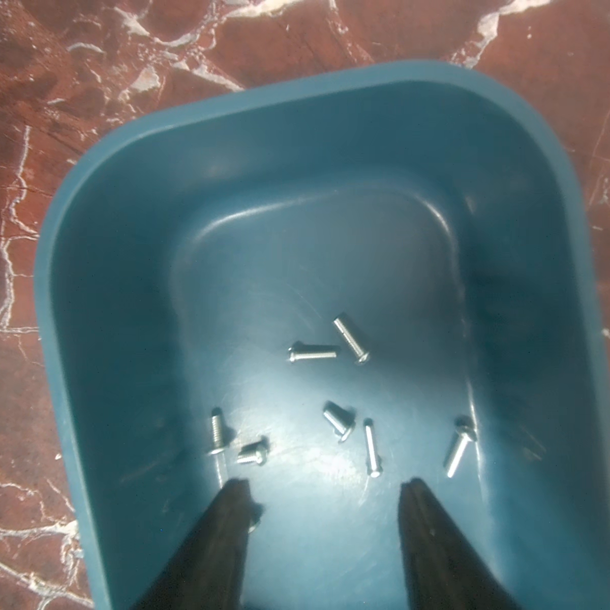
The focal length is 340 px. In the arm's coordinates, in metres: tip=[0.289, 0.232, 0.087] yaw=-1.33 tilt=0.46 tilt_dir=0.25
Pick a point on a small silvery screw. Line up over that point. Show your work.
Small silvery screw: at (359, 350)
Where the gripper would land: (325, 412)
Error right in the image ~ 0.016 m
Error up in the image ~ 0.029 m
Image right, in the arm's axes = (cos(yaw), sin(yaw)) = (cos(-1.33), sin(-1.33)) = (0.238, -0.971)
Image up, in the arm's axes = (-sin(yaw), cos(yaw)) = (0.971, 0.238)
Move = error right * image right + error up * image up = 0.016 * (0.238, -0.971) + 0.029 * (0.971, 0.238) = (0.032, -0.009) m
New position = tip + move = (0.289, 0.232) + (0.032, -0.009) = (0.321, 0.223) m
Length of the move = sqrt(0.032**2 + (-0.009)**2) = 0.033 m
Lined up already (within 0.02 m)? 0.033 >= 0.02, so no
